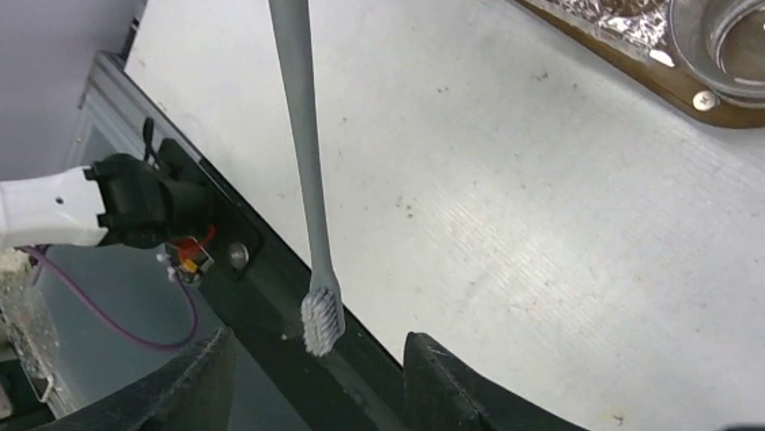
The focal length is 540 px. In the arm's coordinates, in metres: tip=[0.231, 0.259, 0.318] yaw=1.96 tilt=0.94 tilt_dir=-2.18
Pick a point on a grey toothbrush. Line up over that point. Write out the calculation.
Grey toothbrush: at (322, 313)
Where the gripper would land: (572, 259)
Error right in the image ≈ -0.013 m
Error up in the image ≈ 0.003 m
Image right, in the arm's axes = (cos(yaw), sin(yaw)) = (cos(1.96), sin(1.96)) = (-0.379, 0.925)
Image up, in the arm's axes = (-sin(yaw), cos(yaw)) = (-0.925, -0.379)
Move = error right × image right + error up × image up = -0.013 × (-0.379, 0.925) + 0.003 × (-0.925, -0.379) = (0.002, -0.013) m
Target = tip + move = (0.231, 0.259) + (0.002, -0.013) = (0.233, 0.246) m
Distance to move = √(0.002² + (-0.013)²) = 0.013 m
Lined up to begin with (within 0.02 m)? 0.013 < 0.02, so yes
